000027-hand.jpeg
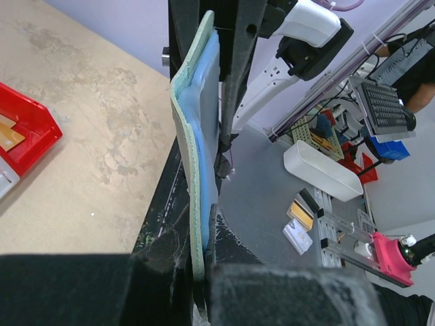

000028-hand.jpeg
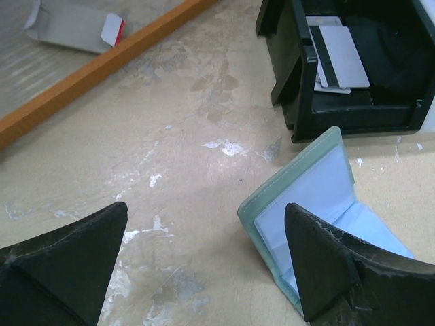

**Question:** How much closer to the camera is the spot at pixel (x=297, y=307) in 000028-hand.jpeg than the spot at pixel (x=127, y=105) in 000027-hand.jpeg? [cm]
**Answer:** 50.9 cm

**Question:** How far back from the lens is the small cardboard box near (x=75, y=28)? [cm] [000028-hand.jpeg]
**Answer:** 25.3 cm

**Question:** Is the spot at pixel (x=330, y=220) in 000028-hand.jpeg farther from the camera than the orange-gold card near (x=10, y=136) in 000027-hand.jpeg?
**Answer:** no

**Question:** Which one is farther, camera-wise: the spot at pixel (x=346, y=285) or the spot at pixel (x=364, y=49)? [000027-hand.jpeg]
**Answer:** the spot at pixel (x=364, y=49)

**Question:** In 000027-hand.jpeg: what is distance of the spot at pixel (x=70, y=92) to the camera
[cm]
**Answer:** 62.7 cm

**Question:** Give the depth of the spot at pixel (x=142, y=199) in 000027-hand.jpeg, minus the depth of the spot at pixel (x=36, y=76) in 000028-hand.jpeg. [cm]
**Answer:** 34.1 cm

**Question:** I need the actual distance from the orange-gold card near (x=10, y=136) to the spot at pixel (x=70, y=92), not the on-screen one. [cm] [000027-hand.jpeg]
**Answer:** 18.4 cm

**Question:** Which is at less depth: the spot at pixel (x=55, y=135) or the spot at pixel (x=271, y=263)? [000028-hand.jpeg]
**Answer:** the spot at pixel (x=271, y=263)

